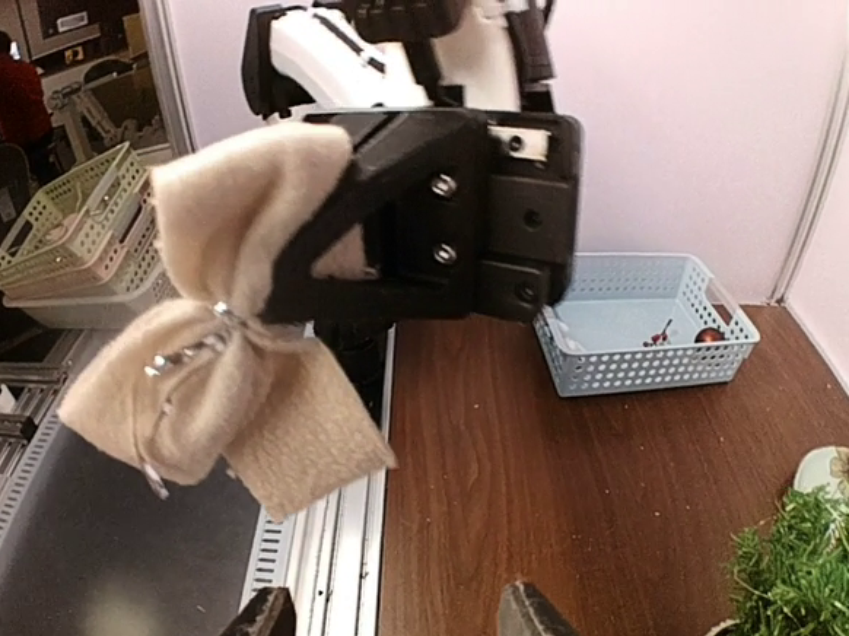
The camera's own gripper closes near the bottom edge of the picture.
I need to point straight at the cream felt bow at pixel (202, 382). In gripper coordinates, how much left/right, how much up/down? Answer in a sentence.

To line the gripper up with the cream felt bow at pixel (202, 382) in its own frame, it should move 1.7 inches left and 1.5 inches up.

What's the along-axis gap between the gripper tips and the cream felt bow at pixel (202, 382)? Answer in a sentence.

Projected onto the approach axis, the distance from the fingertips to the cream felt bow at pixel (202, 382) comes to 1.2 inches.

